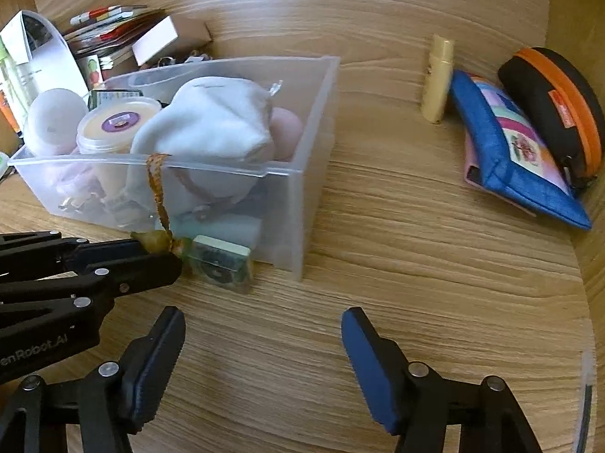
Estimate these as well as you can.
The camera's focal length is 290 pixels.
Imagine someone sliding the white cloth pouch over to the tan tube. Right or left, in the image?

Right

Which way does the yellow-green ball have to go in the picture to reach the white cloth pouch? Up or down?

Up

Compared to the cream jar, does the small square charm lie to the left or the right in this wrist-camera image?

Right

